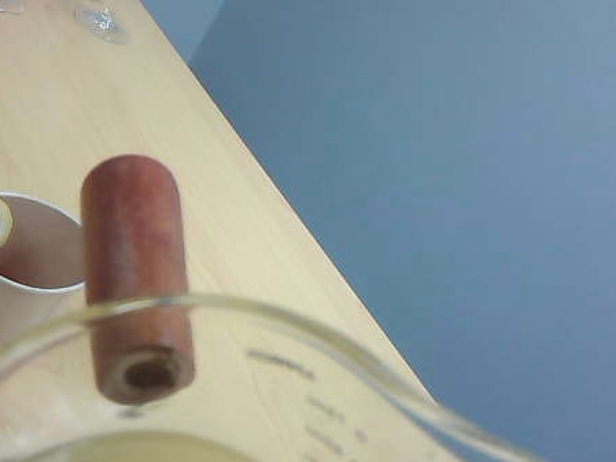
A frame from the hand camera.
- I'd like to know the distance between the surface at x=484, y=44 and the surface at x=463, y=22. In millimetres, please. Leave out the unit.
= 99
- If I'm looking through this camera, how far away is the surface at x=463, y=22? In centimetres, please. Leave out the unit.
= 171.4
